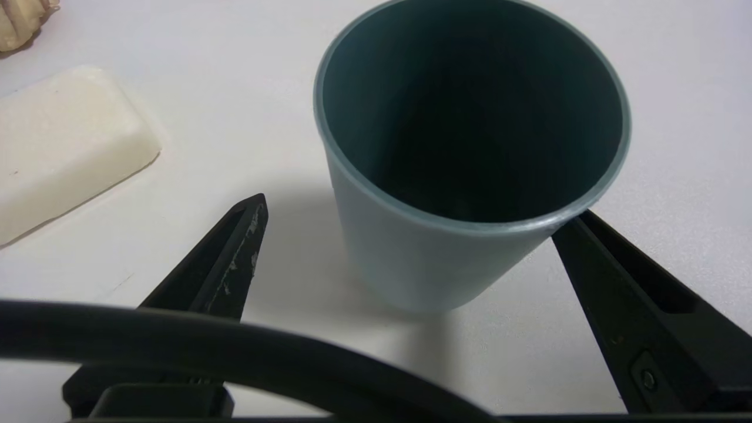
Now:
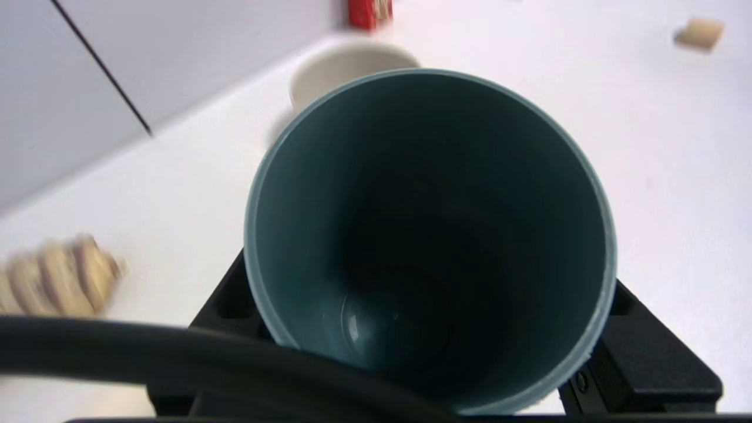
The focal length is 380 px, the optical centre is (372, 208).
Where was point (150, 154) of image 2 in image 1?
out of view
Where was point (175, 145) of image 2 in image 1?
out of view
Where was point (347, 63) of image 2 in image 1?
out of view
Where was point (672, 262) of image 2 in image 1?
[678, 63]
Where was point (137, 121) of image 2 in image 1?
out of view
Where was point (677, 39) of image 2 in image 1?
out of view
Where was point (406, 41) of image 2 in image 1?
out of view
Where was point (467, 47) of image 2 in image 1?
out of view
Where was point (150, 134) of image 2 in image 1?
out of view
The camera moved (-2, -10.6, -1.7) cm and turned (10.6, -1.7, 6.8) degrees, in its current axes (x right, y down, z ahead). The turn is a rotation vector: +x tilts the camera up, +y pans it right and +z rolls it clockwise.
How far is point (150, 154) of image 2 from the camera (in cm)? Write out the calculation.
Same point in image 1: out of view, so can't triangulate
Depth ≈ 37.5 cm
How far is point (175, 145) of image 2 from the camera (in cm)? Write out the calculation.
Same point in image 1: out of view, so can't triangulate
Depth ≈ 38.0 cm
